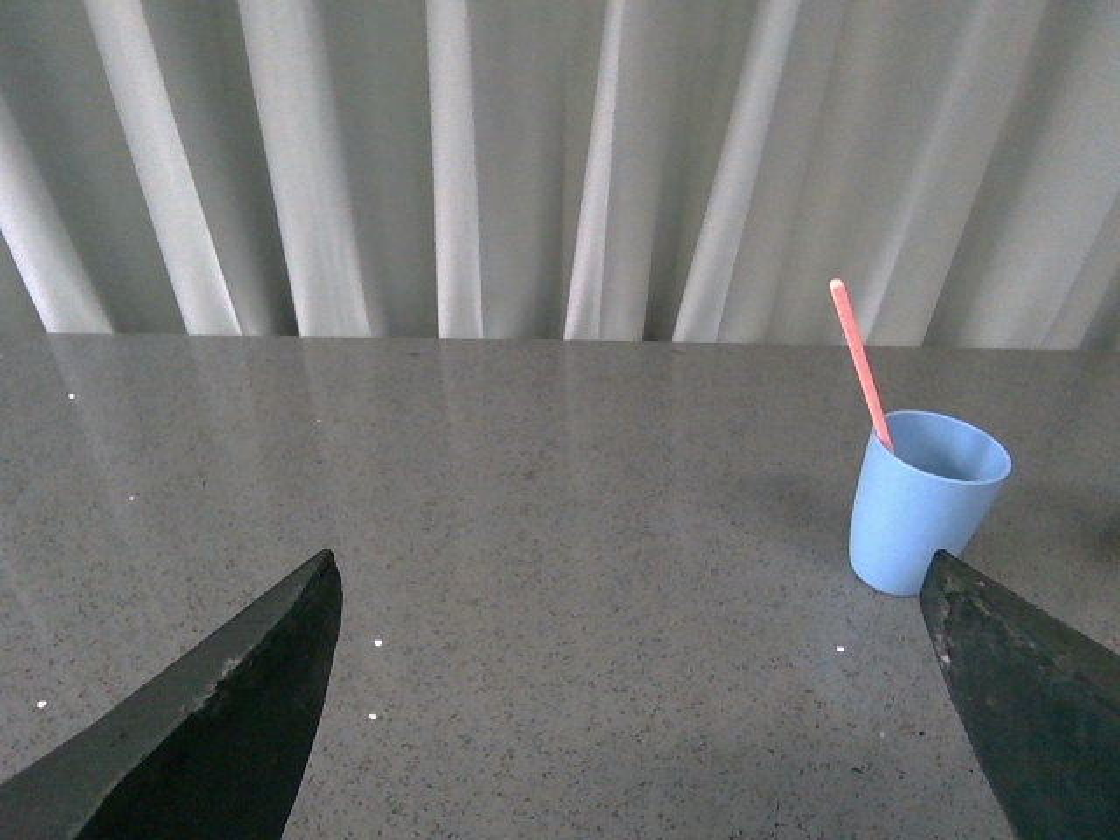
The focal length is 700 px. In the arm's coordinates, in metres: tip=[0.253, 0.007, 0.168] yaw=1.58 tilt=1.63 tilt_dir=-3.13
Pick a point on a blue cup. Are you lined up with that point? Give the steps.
Blue cup: pixel (926, 508)
Spot straight below the gripper: below the image
Error right in the image ≈ 0.204 m
Error up in the image ≈ 0.251 m
Image right, in the arm's axes = (cos(yaw), sin(yaw)) = (cos(1.58), sin(1.58)) = (-0.009, 1.000)
Image up, in the arm's axes = (-sin(yaw), cos(yaw)) = (-1.000, -0.009)
Move = error right × image right + error up × image up = 0.204 × (-0.009, 1.000) + 0.251 × (-1.000, -0.009) = (-0.253, 0.202) m
Target = tip + move = (0.253, 0.007) + (-0.253, 0.202) = (0.000, 0.209) m
Length of the move = √((-0.253)² + 0.202²) = 0.324 m
Lined up (within 0.02 m)? 0.324 ≥ 0.02, so no
